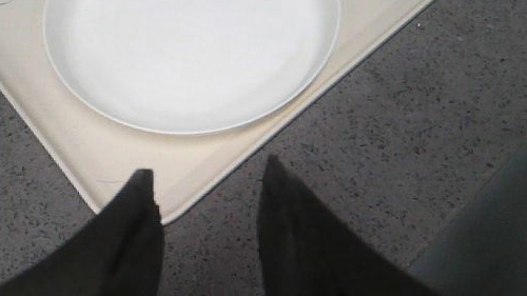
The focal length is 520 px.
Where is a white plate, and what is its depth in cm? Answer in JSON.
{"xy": [191, 16], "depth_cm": 34.1}
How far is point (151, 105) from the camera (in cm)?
30.7
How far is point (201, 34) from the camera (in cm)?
33.3
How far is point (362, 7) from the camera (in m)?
0.340
